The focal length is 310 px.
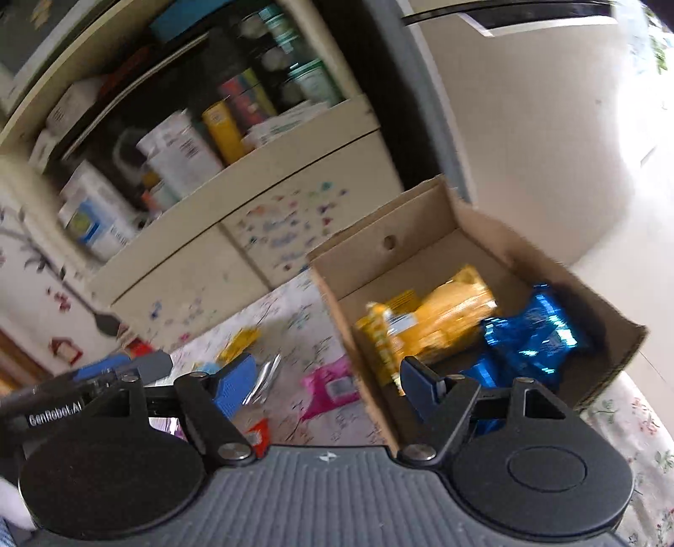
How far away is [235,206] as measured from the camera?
1.378ft

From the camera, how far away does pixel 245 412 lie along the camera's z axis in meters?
0.352

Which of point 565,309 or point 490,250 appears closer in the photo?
point 565,309

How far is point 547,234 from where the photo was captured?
1.519ft

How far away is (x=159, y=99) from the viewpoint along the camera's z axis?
373 mm

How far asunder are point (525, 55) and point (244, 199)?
449mm

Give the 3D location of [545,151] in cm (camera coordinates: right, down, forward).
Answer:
(33.4, -20.9, 36.1)

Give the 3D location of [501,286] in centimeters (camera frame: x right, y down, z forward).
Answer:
(18.1, -0.2, 29.3)

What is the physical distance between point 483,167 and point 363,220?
191 millimetres

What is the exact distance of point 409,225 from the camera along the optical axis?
1.181 feet

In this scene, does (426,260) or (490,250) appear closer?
(490,250)

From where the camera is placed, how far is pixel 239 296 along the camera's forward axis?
50.6 centimetres

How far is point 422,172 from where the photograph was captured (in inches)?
20.08

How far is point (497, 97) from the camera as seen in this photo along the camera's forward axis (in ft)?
0.999

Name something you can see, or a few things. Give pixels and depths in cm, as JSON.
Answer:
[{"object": "box", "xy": [426, 219], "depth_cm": 36.0}]

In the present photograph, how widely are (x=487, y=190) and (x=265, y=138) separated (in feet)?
1.039

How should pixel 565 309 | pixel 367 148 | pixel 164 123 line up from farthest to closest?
1. pixel 367 148
2. pixel 164 123
3. pixel 565 309

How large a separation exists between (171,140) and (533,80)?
49.7cm
